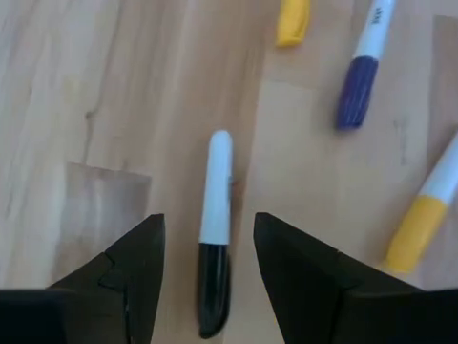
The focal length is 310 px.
> How much should the claw move across and up or down to aim at the purple-capped marker at [362, 66]?
(A) right: 7.4 centimetres, up: 5.4 centimetres
(B) left: 7.4 centimetres, up: 5.4 centimetres
(C) right: 7.4 centimetres, down: 5.4 centimetres
(D) left: 7.4 centimetres, down: 5.4 centimetres
(A)
> Is the yellow-ended marker at [436, 195] rightward of where the gripper currently is?
(A) No
(B) Yes
(B)
> How far is it from the fingertips to the black-and-white marker at [210, 229]? Use cm.
2.2 centimetres
> What's the along-axis gap between the gripper tips and the purple-capped marker at [362, 66]?
(A) 3.7 centimetres
(B) 2.3 centimetres
(C) 9.2 centimetres
(D) 5.8 centimetres
(D)
